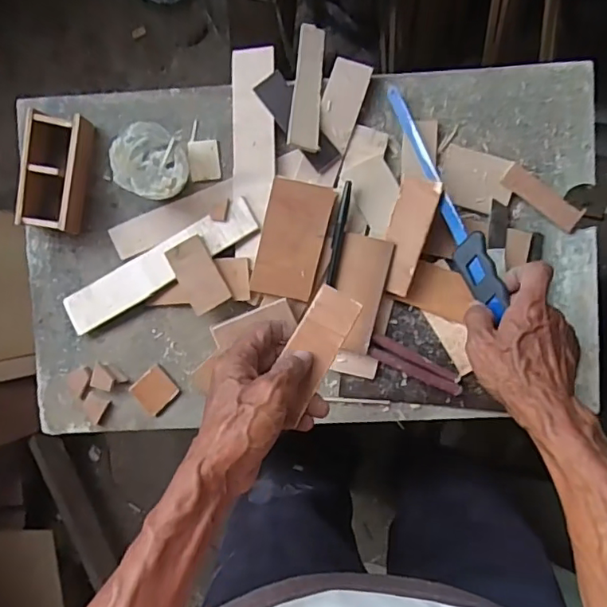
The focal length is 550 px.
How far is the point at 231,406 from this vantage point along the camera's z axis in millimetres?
374

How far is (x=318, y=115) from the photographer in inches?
20.96

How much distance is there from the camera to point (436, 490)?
0.675 meters

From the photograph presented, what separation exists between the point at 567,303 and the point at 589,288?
2.6 centimetres

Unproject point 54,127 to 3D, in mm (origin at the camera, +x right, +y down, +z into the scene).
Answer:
(-241, -170, 534)

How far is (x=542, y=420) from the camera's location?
0.396 metres

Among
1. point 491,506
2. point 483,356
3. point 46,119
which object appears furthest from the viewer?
point 491,506

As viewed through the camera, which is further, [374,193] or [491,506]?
[491,506]

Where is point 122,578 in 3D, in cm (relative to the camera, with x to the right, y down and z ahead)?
(-10.5, 16.0, 32.1)

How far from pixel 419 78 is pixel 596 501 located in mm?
400

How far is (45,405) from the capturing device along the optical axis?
0.580 m

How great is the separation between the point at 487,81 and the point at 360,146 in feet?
0.449

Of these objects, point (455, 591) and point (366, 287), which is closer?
point (455, 591)

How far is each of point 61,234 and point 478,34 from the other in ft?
2.758

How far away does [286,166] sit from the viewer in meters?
0.551

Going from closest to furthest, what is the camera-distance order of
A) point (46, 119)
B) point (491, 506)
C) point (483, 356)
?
point (483, 356)
point (46, 119)
point (491, 506)

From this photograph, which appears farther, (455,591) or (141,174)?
(141,174)

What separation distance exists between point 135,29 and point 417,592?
1104 mm

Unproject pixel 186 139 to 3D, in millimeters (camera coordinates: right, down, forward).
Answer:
(-118, -166, 557)

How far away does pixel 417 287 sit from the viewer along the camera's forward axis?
21.54 inches

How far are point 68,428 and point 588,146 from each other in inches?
23.43

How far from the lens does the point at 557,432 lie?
0.386m

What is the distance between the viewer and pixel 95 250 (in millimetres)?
569
